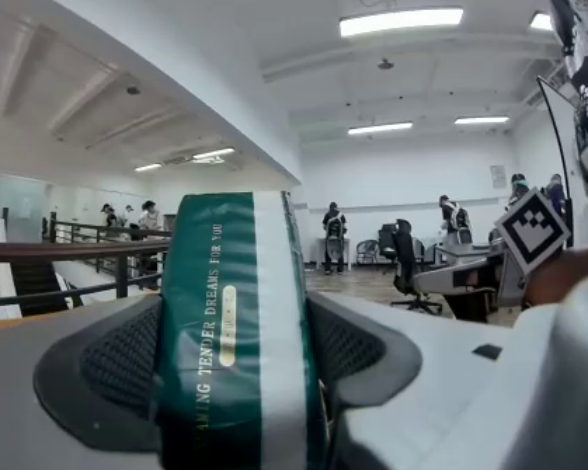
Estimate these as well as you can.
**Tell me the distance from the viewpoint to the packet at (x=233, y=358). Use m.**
0.08 metres

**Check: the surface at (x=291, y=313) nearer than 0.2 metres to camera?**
yes

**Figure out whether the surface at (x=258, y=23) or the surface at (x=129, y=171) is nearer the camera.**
the surface at (x=258, y=23)

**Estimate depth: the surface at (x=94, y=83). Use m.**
2.03 metres

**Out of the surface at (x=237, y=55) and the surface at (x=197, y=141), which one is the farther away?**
the surface at (x=197, y=141)

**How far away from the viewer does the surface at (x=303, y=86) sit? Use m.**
3.33 metres

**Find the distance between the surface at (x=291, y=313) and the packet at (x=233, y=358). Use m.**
0.03 metres

